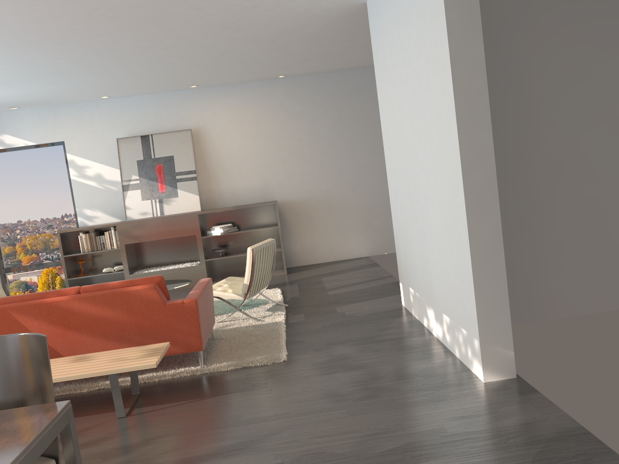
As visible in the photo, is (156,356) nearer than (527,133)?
Yes

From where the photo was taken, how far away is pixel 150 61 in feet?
21.8

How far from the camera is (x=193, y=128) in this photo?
883cm

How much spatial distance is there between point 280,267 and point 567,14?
19.0 feet

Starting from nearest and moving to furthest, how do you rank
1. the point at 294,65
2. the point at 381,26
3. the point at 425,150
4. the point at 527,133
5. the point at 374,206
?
the point at 425,150 → the point at 527,133 → the point at 381,26 → the point at 294,65 → the point at 374,206

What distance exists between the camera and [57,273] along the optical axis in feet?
29.4

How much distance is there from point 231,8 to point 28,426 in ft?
13.9

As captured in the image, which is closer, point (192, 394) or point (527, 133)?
point (192, 394)

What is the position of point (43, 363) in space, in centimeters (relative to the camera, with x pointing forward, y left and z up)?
(222, 110, -56)

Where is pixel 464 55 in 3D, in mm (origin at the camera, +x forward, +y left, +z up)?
(3298, -954, 1055)

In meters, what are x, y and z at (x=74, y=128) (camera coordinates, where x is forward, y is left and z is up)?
(8.71, 3.82, 1.60)

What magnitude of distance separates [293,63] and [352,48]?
36.7 inches

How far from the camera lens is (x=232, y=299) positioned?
22.5 ft

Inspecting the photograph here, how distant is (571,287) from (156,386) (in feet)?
11.6

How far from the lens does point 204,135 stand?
8.85 metres

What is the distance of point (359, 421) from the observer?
125 inches

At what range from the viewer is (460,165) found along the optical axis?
3.36m

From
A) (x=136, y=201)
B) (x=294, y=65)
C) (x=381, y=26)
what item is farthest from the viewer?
(x=136, y=201)

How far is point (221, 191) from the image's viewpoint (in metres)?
8.95

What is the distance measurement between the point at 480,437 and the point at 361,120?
682 cm

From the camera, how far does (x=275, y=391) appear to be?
3.79 meters

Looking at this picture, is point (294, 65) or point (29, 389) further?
point (294, 65)

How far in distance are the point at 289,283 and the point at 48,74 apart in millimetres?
4130
